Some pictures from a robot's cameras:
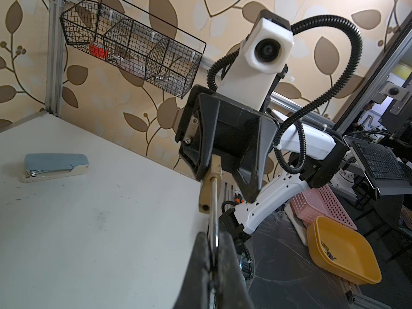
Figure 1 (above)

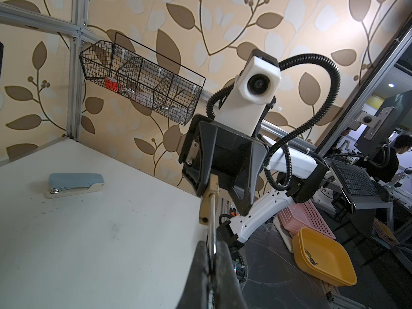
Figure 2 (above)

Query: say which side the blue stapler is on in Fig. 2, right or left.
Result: Left.
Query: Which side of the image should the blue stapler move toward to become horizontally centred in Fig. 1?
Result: Right.
